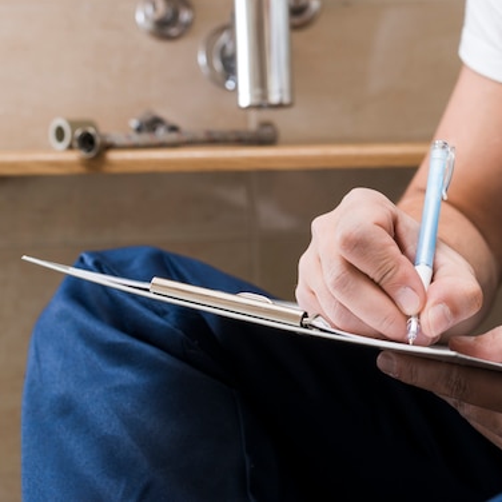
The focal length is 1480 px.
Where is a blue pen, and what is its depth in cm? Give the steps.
Position in the image: (430, 218)
Opposite edges: (411, 343), (443, 143)
Size in pixels = sqrt((443 - 411)^2 + (343 - 143)^2) = 203 px
Real size: about 12.4 cm
Depth = focal length * real size / size in pixels = 1480 * 12.4 / 203 = 90.4 cm
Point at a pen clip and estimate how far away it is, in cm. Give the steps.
Position in the image: (447, 170)
Opposite edges: (443, 199), (450, 146)
Size in pixels = sqrt((450 - 443)^2 + (199 - 146)^2) = 53 px
Real size: about 3.4 cm
Depth = focal length * real size / size in pixels = 1480 * 3.4 / 53 = 94.9 cm
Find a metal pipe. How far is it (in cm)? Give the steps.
Position in the image: (168, 139)
Opposite edges: (72, 142), (278, 134)
Size in pixels = sqrt((278 - 72)^2 + (142 - 134)^2) = 206 px
Real size: about 19.3 cm
Depth = focal length * real size / size in pixels = 1480 * 19.3 / 206 = 138.7 cm
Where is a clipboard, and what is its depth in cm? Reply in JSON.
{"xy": [271, 315], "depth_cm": 82.3}
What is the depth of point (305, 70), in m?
1.568
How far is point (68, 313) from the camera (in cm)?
97.8
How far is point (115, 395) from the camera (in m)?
0.940
